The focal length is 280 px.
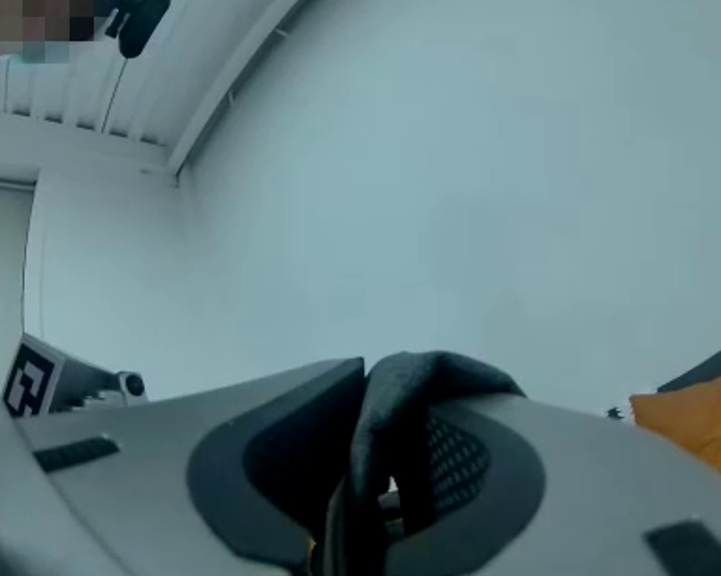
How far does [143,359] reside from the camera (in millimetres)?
1495

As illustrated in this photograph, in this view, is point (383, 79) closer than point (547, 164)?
No

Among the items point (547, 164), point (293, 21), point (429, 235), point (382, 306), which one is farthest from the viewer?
point (293, 21)

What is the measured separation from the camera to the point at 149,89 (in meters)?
1.283

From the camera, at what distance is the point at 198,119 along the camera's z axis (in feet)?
4.917

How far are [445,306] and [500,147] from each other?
500 millimetres

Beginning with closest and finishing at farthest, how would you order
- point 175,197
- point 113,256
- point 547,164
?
point 547,164
point 113,256
point 175,197

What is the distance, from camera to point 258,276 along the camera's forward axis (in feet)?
4.610

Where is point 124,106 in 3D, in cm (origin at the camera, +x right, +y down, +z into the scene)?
(-160.1, -110.6, 131.7)

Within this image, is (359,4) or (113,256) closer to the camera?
(359,4)

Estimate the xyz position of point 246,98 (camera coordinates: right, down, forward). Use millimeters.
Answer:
(-720, -1125, 1417)

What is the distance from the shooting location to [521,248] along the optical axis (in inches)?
27.41

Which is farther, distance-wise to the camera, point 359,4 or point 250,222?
point 250,222

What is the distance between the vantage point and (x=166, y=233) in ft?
5.843

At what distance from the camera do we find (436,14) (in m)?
0.702

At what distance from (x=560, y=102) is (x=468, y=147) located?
297 mm

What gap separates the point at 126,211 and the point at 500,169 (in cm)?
219.1

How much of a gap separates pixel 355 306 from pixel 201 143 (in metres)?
1.783

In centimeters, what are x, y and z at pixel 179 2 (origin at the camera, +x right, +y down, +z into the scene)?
(-99.8, -141.5, 86.6)

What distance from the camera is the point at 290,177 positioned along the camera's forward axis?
3.970 feet

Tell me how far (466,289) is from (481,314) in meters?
0.082

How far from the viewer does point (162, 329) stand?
1624 millimetres

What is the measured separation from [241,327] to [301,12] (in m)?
1.819
